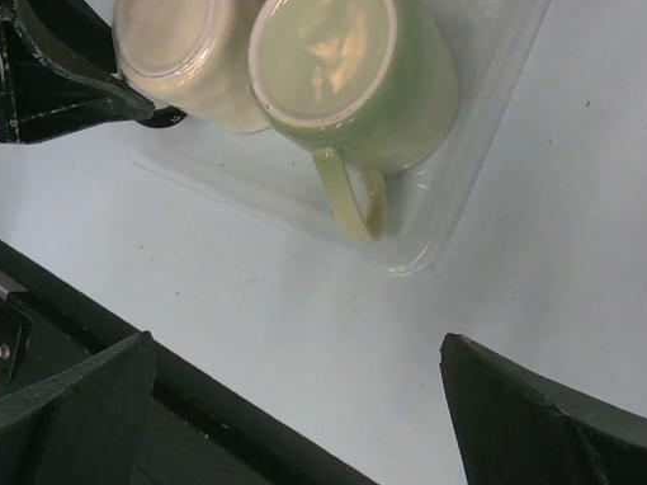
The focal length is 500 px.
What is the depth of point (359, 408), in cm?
30.8
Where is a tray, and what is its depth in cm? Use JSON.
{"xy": [489, 18], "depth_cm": 26.1}
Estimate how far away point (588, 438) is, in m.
0.074
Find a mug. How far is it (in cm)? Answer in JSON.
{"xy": [353, 73], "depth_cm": 20.7}
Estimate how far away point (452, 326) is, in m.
0.279
